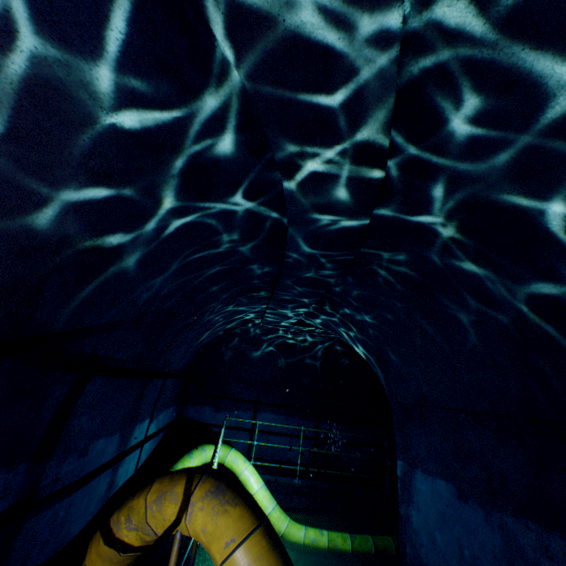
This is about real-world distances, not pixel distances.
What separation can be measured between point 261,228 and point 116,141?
1.59m

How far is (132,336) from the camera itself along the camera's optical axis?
3398mm

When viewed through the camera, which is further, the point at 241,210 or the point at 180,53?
the point at 241,210

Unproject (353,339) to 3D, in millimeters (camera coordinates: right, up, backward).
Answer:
(1486, -1187, -5980)

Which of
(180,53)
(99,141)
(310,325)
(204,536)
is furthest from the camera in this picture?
(310,325)

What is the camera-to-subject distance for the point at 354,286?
4352mm

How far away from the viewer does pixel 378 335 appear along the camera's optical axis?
199 inches

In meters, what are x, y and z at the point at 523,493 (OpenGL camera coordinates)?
(2.36, -2.07, -2.79)

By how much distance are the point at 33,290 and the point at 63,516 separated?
264 centimetres

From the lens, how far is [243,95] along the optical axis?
174cm

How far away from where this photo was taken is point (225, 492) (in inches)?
79.8

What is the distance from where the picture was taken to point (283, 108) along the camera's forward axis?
169 cm

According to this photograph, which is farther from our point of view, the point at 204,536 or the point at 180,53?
the point at 204,536

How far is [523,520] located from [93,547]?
3.98m

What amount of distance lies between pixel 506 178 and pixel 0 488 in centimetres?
413

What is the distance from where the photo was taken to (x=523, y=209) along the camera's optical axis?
6.01 ft

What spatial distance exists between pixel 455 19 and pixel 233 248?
2.62 metres

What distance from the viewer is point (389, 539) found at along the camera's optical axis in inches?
243

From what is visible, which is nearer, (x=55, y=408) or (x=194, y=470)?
(x=194, y=470)

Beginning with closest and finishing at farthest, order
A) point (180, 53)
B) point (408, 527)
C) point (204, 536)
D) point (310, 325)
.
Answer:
point (180, 53), point (204, 536), point (408, 527), point (310, 325)

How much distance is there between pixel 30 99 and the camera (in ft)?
4.80

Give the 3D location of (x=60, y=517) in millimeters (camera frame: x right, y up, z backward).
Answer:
(-2293, -2421, -2918)

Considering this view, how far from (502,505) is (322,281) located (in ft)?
10.5
